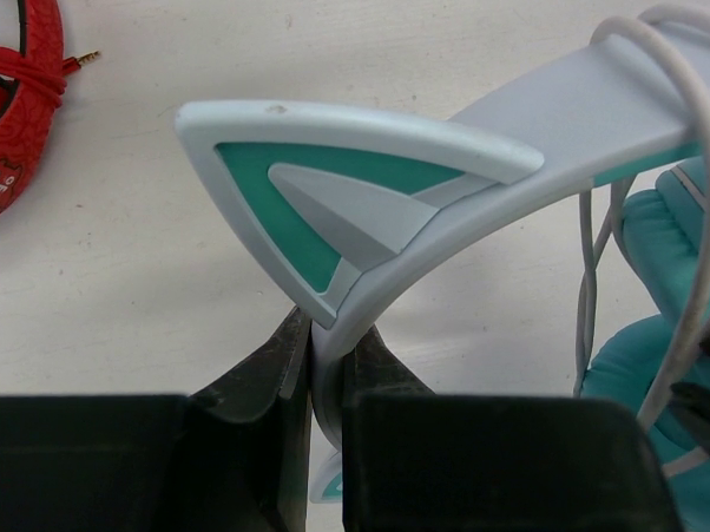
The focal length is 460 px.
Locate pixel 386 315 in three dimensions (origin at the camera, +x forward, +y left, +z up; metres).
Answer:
(0.307, -0.021, -0.033)

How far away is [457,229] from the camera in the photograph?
0.246 ft

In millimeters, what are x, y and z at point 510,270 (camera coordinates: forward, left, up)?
(312, -104, -3)

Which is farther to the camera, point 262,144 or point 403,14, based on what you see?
point 403,14

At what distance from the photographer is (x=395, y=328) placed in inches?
12.15

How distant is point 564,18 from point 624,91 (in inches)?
11.01

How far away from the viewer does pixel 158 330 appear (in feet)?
0.964

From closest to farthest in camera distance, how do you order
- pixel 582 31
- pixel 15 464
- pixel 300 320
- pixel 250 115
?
pixel 15 464, pixel 250 115, pixel 300 320, pixel 582 31

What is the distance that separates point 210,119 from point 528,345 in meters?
0.301

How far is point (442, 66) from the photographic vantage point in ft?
0.963

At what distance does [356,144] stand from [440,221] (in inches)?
0.78

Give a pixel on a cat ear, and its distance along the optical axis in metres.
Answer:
(324,197), 0.075 metres

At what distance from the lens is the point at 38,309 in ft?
0.936

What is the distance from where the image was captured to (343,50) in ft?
0.940

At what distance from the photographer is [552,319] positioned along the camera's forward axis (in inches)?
12.54

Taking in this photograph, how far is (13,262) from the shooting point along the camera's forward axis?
28.1 centimetres

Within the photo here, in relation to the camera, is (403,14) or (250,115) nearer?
(250,115)

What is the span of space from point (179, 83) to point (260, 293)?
138 mm
